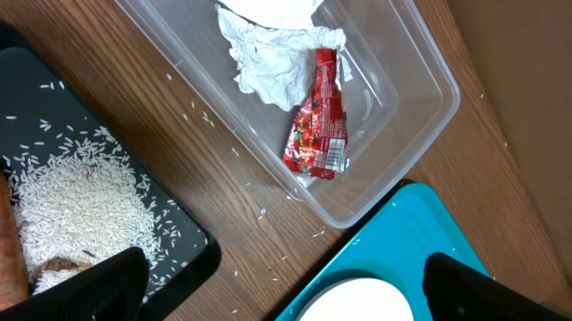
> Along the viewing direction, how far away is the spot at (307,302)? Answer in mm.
351 millimeters
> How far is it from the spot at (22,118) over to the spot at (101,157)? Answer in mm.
66 millimeters
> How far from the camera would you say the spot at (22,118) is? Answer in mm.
243 millimeters
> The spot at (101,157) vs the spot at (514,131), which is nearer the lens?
the spot at (101,157)
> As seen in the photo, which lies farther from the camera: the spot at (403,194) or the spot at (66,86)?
the spot at (403,194)
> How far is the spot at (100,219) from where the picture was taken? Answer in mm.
266 millimeters
